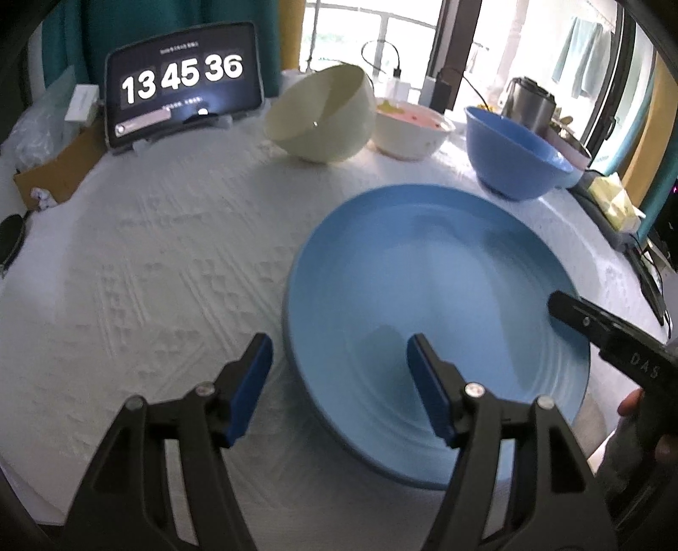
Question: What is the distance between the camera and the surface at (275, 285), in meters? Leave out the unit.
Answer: 0.158

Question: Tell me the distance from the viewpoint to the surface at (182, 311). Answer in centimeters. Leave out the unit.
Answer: 13.8

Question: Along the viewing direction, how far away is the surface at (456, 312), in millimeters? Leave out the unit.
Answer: 146

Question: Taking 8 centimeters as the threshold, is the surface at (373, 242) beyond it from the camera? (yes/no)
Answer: yes

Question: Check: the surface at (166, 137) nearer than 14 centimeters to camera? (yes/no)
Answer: no

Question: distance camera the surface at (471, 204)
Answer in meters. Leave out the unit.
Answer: 0.180

